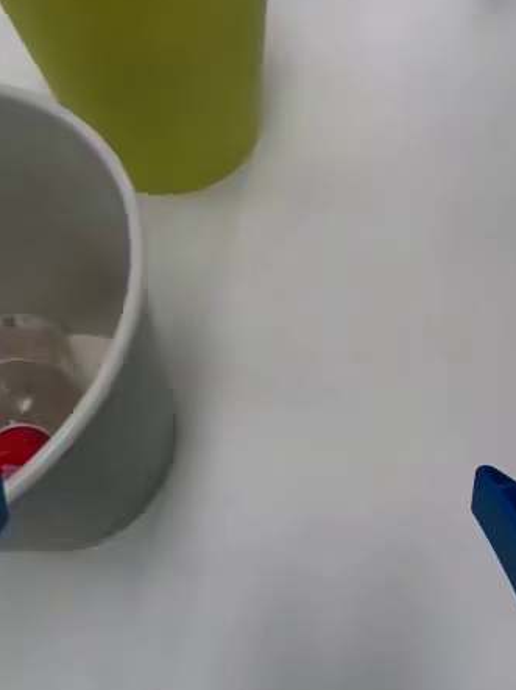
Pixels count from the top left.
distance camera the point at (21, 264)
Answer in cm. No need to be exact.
Approx. 37 cm.

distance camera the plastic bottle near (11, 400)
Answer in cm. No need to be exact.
Approx. 39 cm.

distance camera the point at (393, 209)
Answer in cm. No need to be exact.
Approx. 50 cm.

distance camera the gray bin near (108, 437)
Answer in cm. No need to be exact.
Approx. 26 cm.

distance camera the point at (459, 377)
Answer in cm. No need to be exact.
Approx. 44 cm.

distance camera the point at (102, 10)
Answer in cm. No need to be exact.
Approx. 33 cm.

